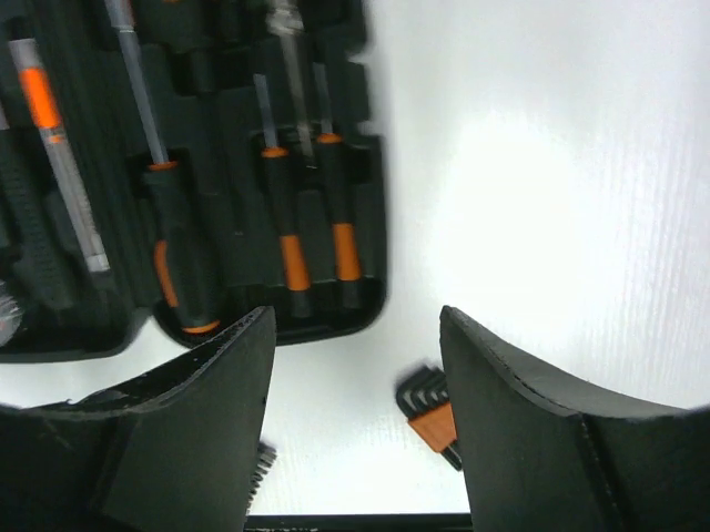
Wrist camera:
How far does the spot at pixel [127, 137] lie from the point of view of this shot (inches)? The depth is 9.2 inches.
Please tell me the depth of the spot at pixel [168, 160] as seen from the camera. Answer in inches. About 9.2 inches from the camera.
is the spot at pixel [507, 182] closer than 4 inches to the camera No.
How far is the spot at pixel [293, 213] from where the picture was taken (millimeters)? The spot at pixel [293, 213] sits about 231 millimeters away.
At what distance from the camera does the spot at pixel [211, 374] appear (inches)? About 3.5 inches from the camera.
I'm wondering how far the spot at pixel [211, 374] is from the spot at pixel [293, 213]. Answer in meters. Around 0.151 meters.
